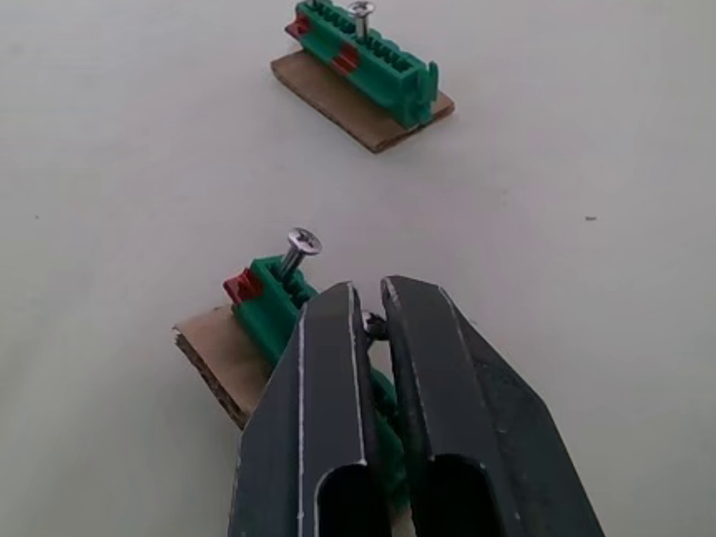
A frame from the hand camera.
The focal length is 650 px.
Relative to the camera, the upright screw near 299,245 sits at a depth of 0.111 meters.
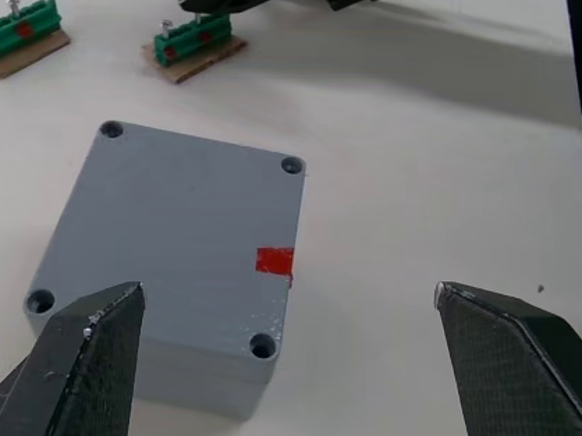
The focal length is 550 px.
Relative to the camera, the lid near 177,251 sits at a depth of 0.159 meters.
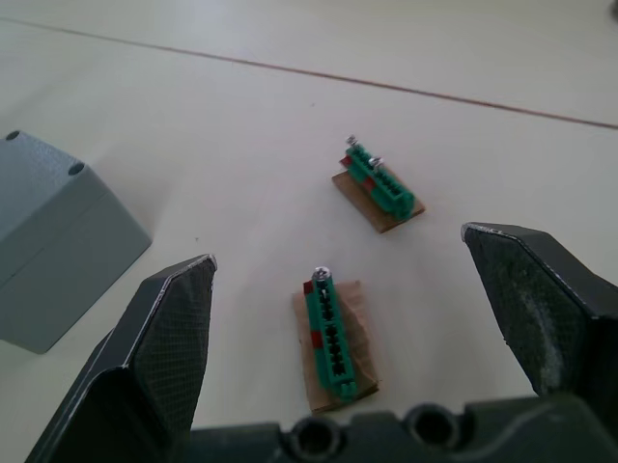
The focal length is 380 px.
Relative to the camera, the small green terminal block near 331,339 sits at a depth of 0.127 meters.
